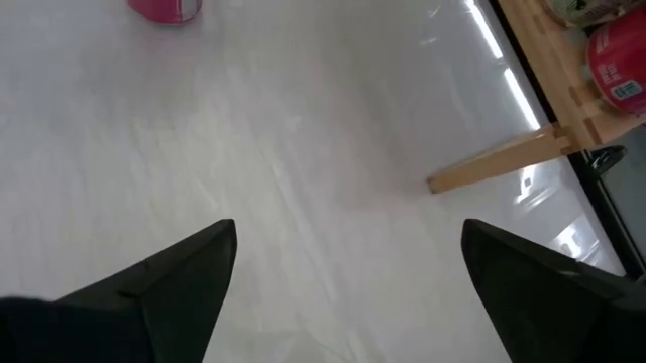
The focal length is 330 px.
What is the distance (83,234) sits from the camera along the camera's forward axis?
0.798ft

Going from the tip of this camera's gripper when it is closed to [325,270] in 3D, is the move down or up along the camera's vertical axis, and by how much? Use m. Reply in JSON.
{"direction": "down", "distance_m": 0.063}

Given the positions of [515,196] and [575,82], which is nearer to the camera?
[575,82]

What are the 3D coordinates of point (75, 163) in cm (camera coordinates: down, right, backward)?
(-1.4, -19.1, -25.2)

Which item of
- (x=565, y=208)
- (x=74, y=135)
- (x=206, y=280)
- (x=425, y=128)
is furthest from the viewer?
(x=565, y=208)

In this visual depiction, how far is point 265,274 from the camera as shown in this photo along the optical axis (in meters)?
0.282

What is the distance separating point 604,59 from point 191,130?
0.308 metres

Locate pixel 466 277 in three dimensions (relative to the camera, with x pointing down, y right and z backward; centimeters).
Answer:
(10.4, 15.7, -35.4)

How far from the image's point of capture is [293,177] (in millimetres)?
312

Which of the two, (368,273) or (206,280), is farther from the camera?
(368,273)

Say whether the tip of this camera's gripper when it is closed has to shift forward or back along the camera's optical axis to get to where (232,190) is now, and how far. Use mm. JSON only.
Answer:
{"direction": "forward", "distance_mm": 180}

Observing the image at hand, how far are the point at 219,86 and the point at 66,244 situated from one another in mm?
178

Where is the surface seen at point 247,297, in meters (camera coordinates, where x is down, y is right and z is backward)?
(0.097, -0.062, -0.273)

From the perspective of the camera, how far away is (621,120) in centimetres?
22.2

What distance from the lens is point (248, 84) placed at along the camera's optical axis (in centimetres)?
31.9

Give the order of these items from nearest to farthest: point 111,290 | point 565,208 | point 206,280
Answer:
point 111,290, point 206,280, point 565,208

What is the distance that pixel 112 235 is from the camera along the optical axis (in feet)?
0.819

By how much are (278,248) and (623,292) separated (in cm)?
25.1

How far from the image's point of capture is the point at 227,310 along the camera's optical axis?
265 mm

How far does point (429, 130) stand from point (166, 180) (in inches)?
11.27

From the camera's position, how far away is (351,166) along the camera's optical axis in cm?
33.8

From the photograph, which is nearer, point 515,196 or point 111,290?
point 111,290

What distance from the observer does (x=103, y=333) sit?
0.161ft

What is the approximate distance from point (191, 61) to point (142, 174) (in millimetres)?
116

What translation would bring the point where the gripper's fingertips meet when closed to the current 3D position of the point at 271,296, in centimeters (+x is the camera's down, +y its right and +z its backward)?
(8.0, -5.4, -17.0)

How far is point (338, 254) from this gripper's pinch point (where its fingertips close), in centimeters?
20.7

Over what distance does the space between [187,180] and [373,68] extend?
0.240m
